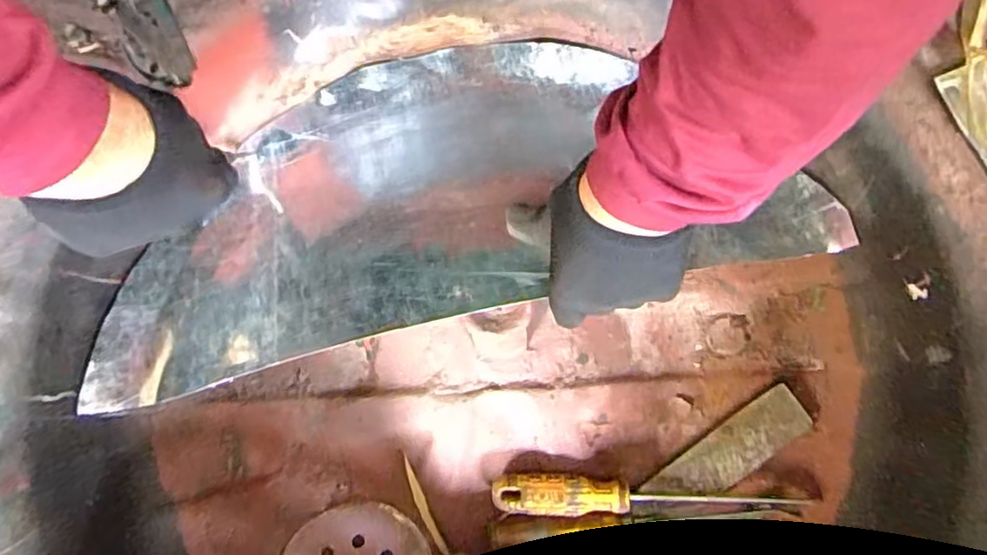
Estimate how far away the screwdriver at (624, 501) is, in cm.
47.3
